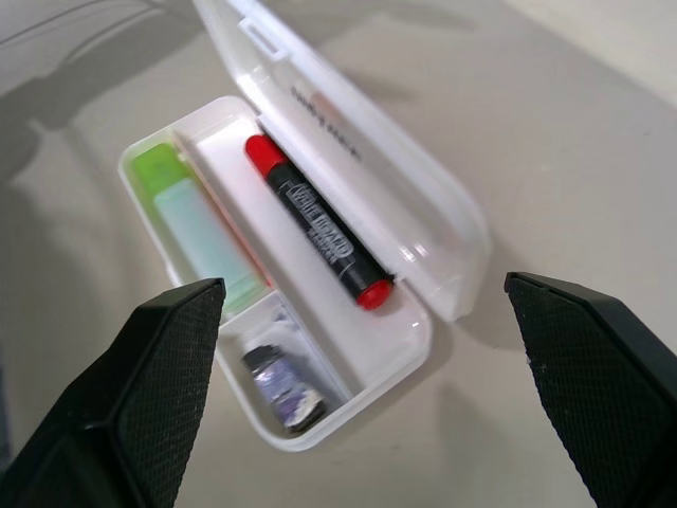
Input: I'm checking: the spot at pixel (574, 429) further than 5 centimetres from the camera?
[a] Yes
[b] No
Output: a
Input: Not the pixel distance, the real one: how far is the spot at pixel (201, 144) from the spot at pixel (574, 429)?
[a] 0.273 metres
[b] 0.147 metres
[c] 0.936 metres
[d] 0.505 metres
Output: a
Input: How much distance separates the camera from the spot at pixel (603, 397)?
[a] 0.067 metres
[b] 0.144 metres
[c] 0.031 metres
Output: a
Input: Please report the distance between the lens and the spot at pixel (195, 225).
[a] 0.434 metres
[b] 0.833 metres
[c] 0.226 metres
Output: c
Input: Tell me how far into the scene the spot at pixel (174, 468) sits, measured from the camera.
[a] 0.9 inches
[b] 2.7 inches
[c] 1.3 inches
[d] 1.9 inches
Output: b
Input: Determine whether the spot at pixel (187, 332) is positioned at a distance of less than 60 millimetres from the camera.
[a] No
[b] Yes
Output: a
